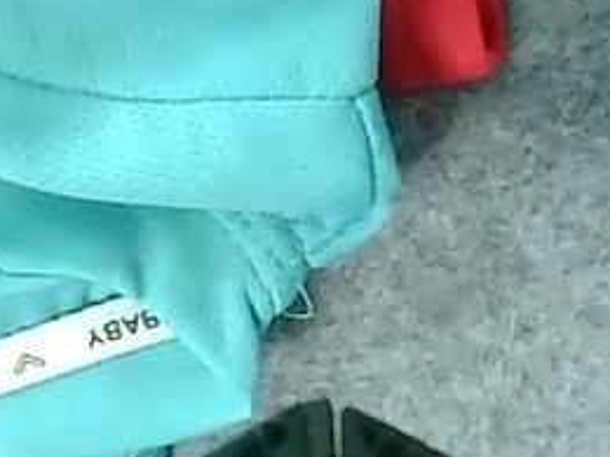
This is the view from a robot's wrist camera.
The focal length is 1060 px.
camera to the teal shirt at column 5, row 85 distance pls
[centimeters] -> 14.3 cm
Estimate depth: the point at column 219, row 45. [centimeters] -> 14.4 cm
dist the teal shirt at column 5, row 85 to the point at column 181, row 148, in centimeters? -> 2.4 cm
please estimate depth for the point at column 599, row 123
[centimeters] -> 17.5 cm
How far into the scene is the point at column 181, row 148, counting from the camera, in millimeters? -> 147 mm
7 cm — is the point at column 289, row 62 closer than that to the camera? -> no
